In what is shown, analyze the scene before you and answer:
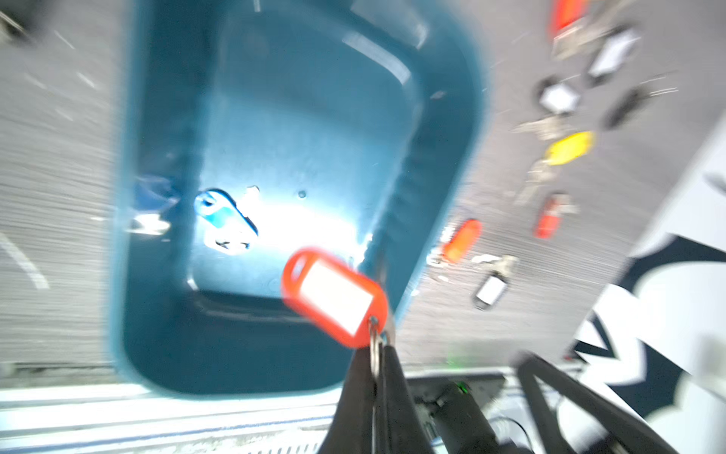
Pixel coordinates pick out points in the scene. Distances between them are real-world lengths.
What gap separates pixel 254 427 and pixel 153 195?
0.869 feet

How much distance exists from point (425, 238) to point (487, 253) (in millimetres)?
157

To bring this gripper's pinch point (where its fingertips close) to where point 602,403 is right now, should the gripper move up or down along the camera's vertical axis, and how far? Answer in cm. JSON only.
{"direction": "down", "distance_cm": 5.0}

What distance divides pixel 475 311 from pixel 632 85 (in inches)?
11.43

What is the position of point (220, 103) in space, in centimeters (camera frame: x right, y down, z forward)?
(-9.3, -6.8, 15.9)

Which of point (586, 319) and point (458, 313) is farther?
point (586, 319)

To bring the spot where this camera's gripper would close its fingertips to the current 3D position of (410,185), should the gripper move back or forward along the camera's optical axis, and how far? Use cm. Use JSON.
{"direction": "forward", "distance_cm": 10.5}

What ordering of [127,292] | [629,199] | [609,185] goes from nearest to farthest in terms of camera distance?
[127,292], [609,185], [629,199]

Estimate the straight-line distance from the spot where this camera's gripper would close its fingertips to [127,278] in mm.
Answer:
125

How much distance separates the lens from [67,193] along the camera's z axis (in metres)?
0.16

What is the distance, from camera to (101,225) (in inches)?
6.58

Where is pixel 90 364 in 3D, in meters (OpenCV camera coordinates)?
(-0.219, 0.107, 0.199)

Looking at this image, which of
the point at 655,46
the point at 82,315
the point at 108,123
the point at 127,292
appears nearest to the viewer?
the point at 127,292

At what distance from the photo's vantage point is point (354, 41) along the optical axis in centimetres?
17.0

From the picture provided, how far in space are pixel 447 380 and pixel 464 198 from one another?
24.8 centimetres

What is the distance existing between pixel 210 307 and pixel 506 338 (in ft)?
1.26

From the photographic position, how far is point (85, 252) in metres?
0.17

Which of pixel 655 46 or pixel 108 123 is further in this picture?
pixel 655 46

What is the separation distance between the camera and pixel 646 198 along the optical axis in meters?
0.36

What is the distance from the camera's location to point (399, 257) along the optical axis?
19.6 cm

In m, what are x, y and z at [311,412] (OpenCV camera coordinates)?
(-0.066, 0.209, 0.294)

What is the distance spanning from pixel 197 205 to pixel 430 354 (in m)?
0.30

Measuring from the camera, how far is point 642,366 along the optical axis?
0.43 metres

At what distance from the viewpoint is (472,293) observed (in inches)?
12.24

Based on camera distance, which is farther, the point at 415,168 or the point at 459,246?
the point at 459,246

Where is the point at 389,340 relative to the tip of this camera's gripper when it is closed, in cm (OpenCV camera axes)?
(0.8, -0.7, 0.3)

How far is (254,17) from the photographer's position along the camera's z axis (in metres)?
0.15
